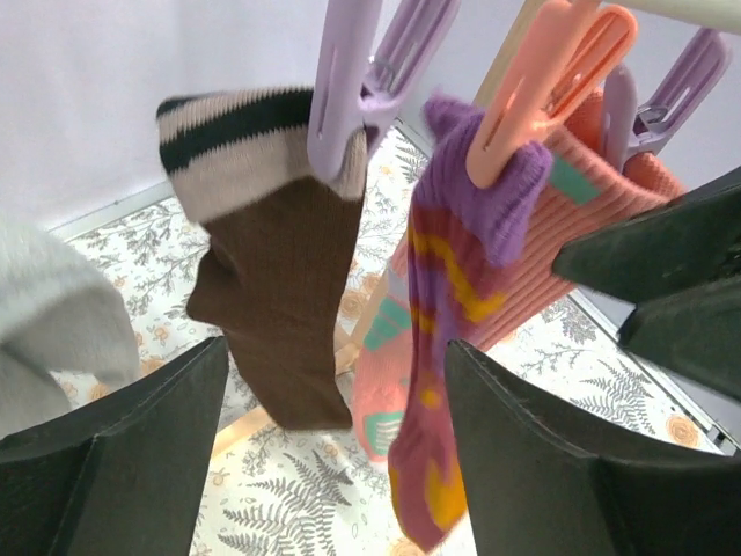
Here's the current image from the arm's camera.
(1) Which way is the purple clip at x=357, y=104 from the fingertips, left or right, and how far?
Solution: Right 0.005 m.
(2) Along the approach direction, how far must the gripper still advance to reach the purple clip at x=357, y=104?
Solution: 0.035 m.
